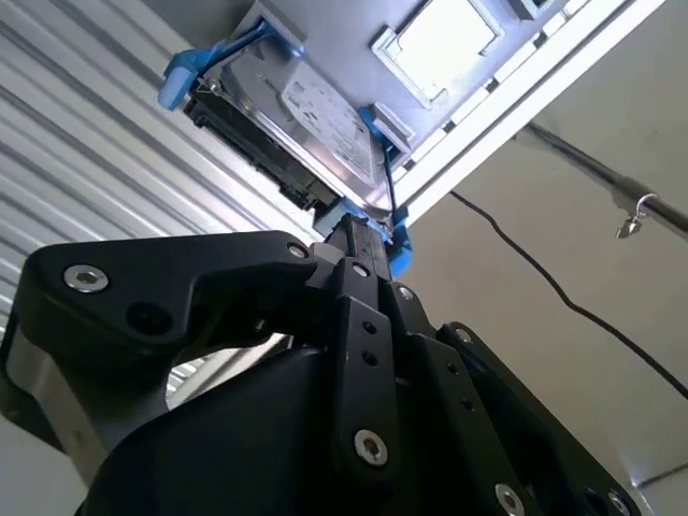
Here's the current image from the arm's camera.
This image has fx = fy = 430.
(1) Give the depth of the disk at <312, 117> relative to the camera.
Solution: 0.2 meters.
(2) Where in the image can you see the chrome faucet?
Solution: No chrome faucet visible.
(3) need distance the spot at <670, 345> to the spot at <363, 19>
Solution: 1.8 meters.
